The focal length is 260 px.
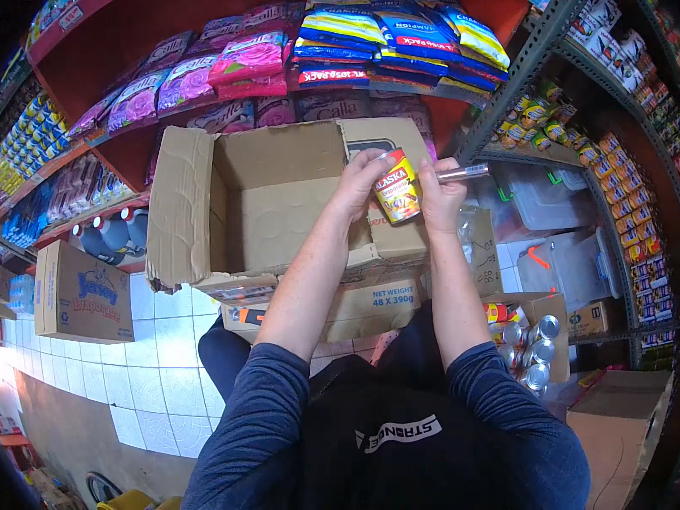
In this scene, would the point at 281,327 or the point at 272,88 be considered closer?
the point at 281,327

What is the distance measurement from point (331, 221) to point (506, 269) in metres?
1.074

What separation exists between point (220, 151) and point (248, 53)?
0.246m

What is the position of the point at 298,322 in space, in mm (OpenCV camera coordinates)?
(-49, 77, 291)

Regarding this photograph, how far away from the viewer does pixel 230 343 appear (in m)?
0.467

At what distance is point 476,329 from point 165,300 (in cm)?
107.2

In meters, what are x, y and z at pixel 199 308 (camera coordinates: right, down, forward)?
(-0.552, 0.208, 0.900)

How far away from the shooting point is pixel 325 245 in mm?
337

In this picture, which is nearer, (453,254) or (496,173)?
(453,254)

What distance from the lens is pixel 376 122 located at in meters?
0.484

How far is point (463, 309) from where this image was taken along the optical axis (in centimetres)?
32.2

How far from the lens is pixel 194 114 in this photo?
0.695m

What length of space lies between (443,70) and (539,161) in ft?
1.757

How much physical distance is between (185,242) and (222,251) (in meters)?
0.211

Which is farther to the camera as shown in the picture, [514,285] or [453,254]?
[514,285]

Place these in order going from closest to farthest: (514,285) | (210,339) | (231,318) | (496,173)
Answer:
(210,339) → (231,318) → (496,173) → (514,285)

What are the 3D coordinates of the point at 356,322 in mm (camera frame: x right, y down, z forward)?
(36, 149, 558)

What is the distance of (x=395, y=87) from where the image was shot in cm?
41.7

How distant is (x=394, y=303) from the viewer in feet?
1.887

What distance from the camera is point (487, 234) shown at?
88.0cm

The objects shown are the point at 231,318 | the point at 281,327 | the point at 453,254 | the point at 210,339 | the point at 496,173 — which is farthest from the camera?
the point at 496,173

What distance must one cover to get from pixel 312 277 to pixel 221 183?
0.415 metres

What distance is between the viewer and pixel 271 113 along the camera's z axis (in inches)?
22.19
